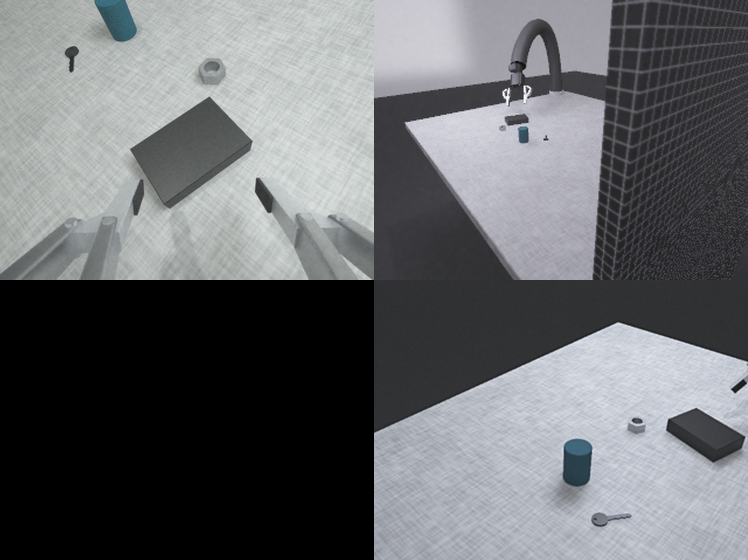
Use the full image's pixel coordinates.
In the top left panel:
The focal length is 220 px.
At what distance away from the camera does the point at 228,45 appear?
264 mm

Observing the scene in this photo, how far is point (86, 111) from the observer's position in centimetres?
25.2

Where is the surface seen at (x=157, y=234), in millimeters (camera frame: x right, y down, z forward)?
(-25, 79, 183)

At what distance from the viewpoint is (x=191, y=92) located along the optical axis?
0.242m

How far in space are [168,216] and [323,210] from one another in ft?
0.407

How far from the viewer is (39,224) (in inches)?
7.96

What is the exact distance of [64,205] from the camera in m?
0.207

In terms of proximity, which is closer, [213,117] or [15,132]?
[213,117]

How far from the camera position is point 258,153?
0.658 ft

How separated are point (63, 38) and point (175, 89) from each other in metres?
0.200

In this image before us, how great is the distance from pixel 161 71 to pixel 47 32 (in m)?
0.210

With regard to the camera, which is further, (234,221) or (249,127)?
(249,127)

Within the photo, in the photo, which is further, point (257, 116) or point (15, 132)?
point (15, 132)

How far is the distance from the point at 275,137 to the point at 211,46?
5.43 inches

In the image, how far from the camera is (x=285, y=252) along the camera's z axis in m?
0.165

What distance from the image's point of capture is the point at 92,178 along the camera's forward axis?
0.704 ft

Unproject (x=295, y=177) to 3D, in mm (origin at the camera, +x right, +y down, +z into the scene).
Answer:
(92, 32, 187)
